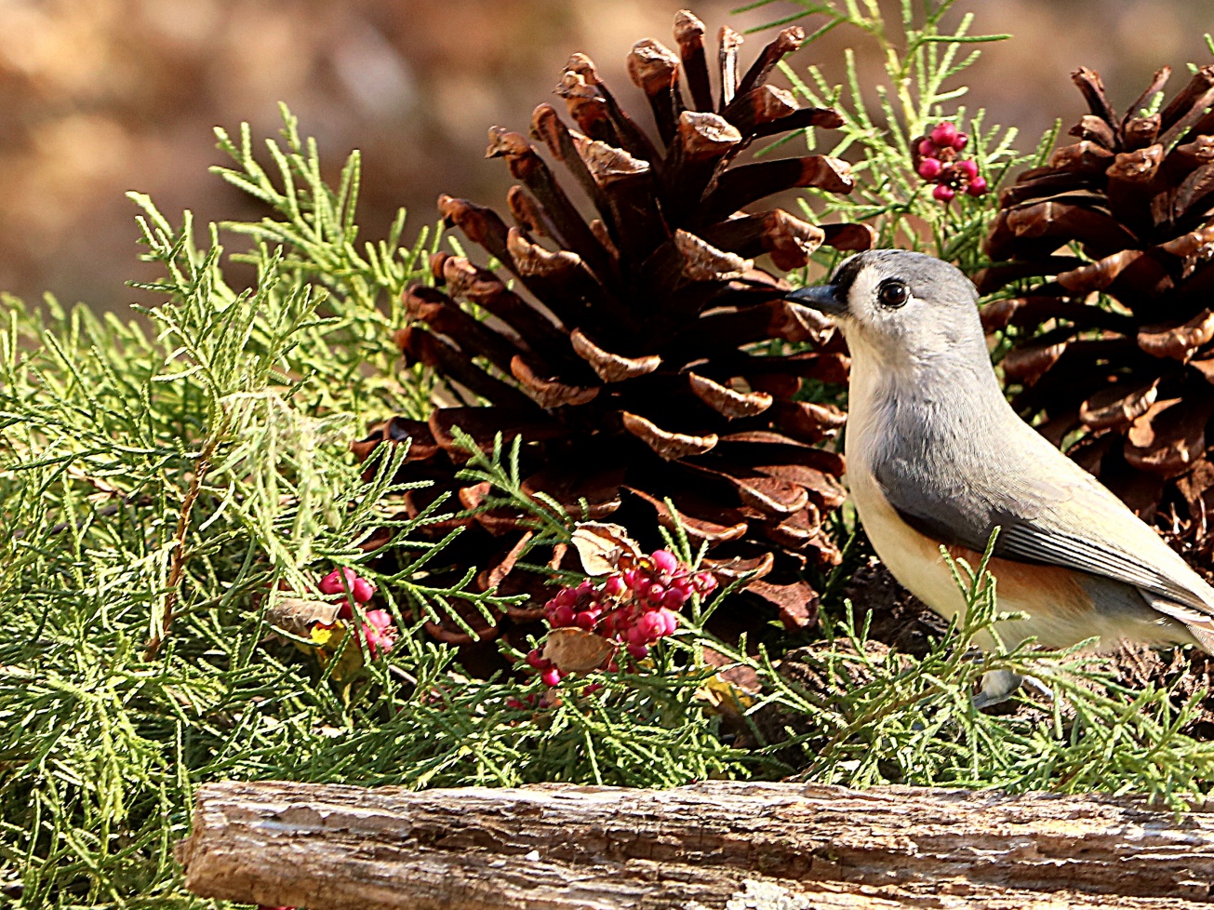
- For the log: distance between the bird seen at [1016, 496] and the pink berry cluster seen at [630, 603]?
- 3.1 inches
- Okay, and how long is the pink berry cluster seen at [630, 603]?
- 1.4 inches
